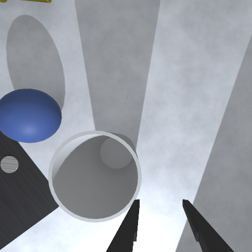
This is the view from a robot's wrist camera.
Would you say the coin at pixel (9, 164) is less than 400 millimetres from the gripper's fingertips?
Yes.
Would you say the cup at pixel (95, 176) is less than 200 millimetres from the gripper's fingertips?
Yes.
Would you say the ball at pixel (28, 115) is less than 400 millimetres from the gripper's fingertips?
Yes.
